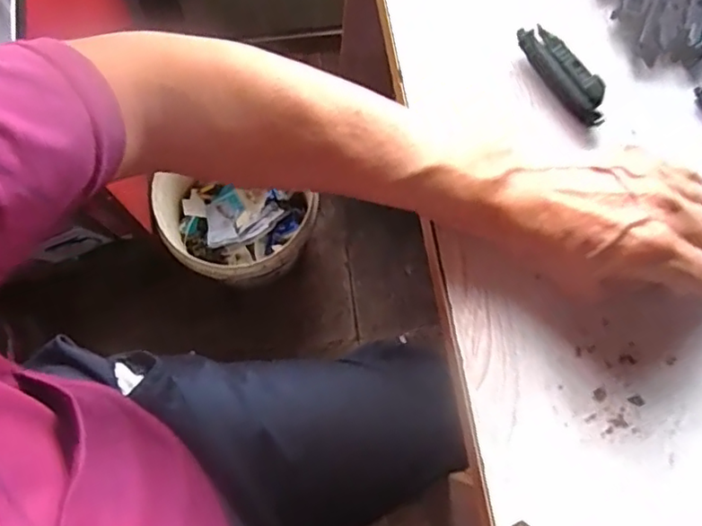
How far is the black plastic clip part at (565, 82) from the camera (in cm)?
39.6
